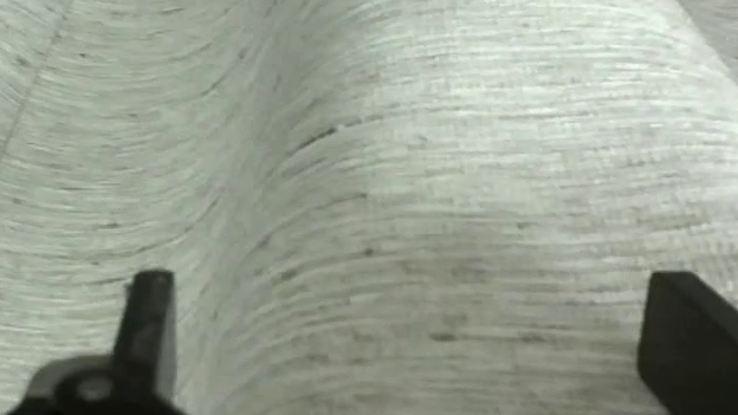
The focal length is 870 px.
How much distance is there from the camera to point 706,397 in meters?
0.148

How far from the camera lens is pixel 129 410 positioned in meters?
0.108

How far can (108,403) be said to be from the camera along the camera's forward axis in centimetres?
10.9

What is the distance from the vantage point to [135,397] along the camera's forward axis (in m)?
0.111

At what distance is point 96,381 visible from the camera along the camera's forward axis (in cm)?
11.3

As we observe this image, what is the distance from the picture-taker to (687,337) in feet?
0.502

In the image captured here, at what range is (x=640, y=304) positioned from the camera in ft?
0.615
